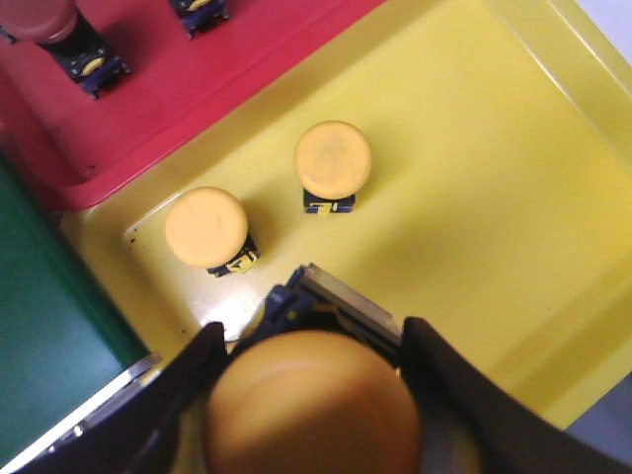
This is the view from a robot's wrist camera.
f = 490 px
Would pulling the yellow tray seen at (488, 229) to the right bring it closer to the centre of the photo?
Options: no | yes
no
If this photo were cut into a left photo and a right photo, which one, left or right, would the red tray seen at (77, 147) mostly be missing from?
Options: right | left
right
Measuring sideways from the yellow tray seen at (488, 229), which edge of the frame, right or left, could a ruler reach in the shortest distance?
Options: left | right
right
